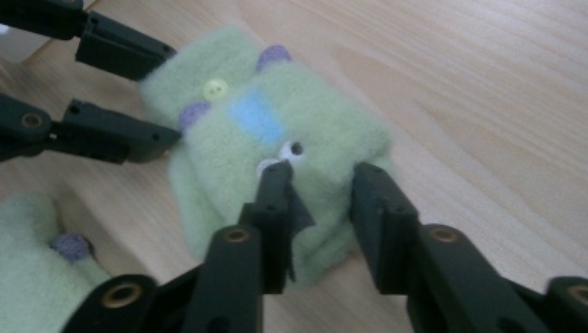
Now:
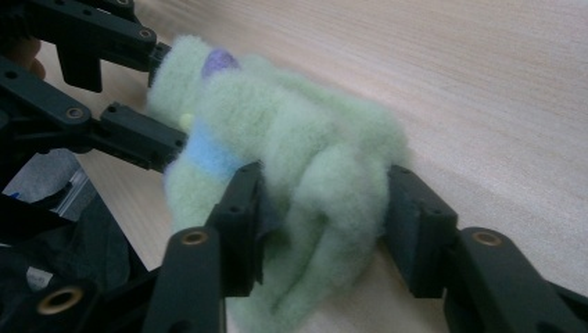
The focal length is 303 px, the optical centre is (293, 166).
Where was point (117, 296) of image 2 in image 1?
on the gripper
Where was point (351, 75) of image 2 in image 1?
[143, 239]
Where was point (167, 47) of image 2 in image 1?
moved
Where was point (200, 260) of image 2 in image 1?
on the gripper
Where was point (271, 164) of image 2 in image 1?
moved
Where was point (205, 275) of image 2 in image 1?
on the gripper
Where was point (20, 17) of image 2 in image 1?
moved
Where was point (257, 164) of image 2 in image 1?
moved
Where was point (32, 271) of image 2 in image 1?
out of view
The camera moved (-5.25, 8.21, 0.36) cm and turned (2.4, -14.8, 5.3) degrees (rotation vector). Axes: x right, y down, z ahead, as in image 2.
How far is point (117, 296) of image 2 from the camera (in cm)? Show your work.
Same point in image 1: it moves with the camera, so can't triangulate
Estimated depth ~ 5.9 cm
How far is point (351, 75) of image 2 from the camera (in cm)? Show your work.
Same point in image 1: (143, 239)
Lens distortion: small
Corrected for the turn = (143, 239) rotated by (-2.4, 14.8, -5.3) degrees = (237, 255)
Shift in y = 255 - 75 = 180 px
Pixels from centre = 255 - 166 = 89 px
Depth = (focal length * move down - pixels from centre * move ahead) / shift = (303 * 8.21 - 89 * 0.36) / 180 = (2487.63 - 32.04) / 180 = 2455.59 / 180 = 13.6 cm
